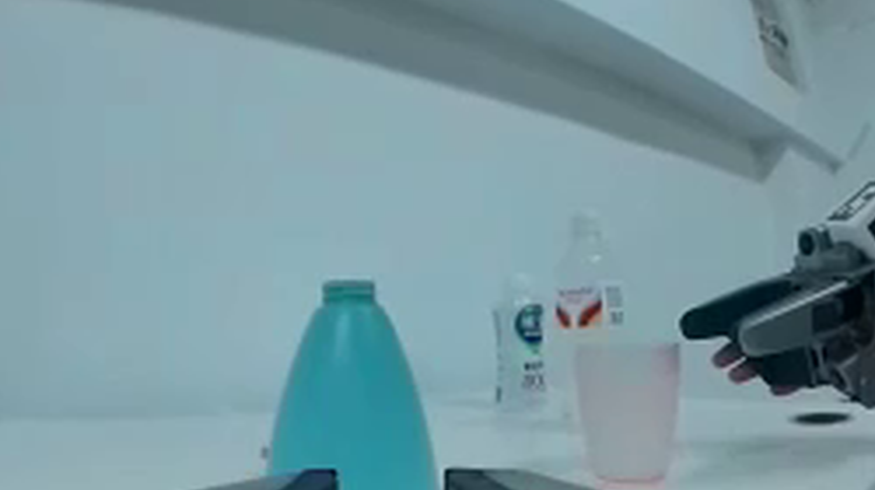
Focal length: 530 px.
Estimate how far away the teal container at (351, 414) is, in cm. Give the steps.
Actual span ≈ 6.6 cm
Edge pixels: (275, 468), (424, 431)
Apparent span = √((424 − 275)² + (468 − 431)²) = 154 px
Distance from the camera = focal length × actual span ÷ apparent span = 530 × 6.6 ÷ 154 = 22.7 cm
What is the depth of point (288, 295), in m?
0.780
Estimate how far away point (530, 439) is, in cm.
50.3
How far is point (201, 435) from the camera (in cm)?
52.1
